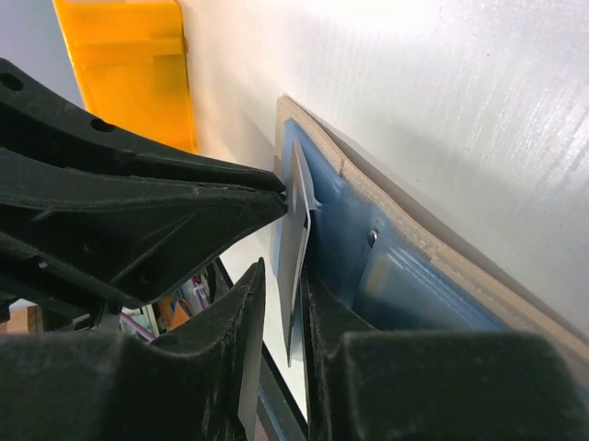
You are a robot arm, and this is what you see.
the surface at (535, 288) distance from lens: 7.9 cm.
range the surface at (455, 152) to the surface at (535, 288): 3.6 cm.
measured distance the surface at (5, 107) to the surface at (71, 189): 4.2 cm.
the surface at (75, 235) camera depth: 14.0 cm.
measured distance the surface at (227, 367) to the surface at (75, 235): 10.9 cm.
